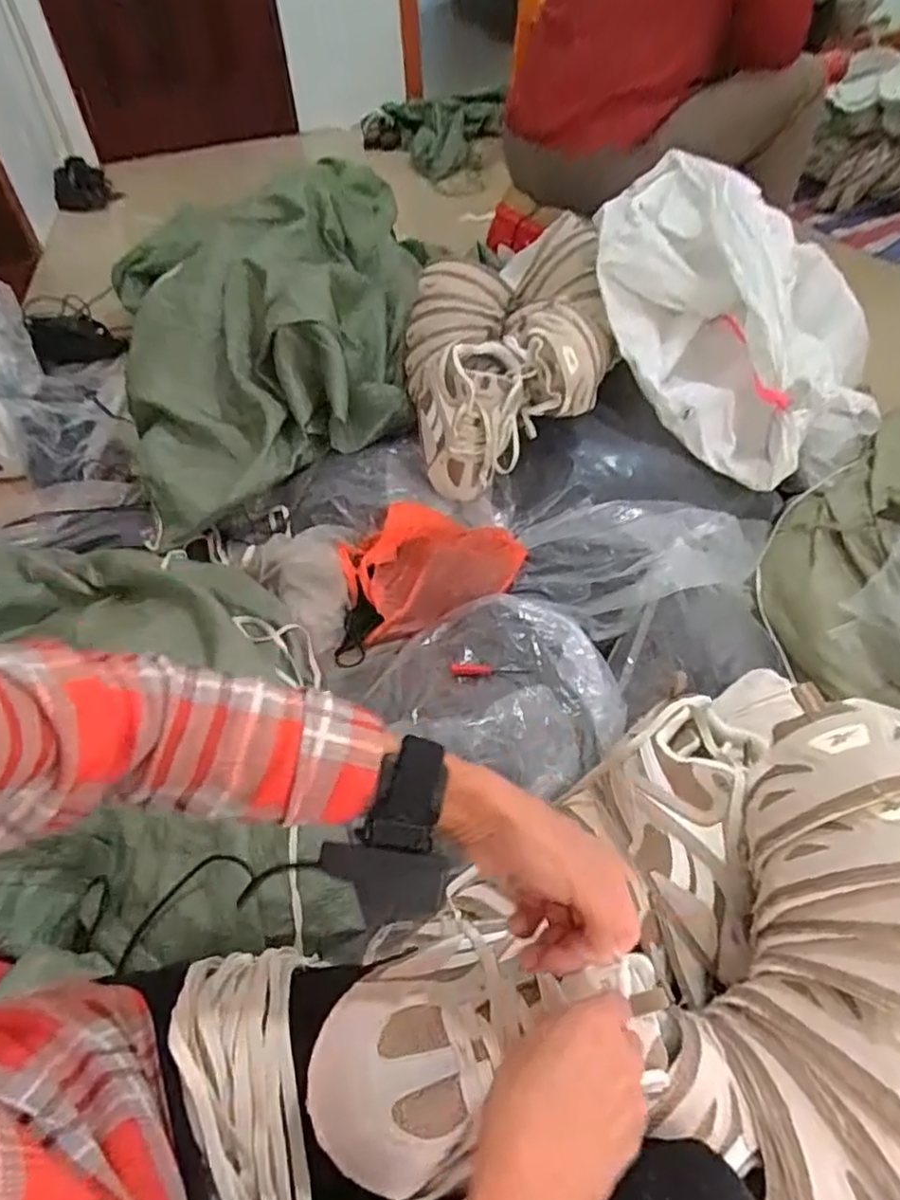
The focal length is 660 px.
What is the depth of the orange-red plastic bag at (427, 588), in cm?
96.5
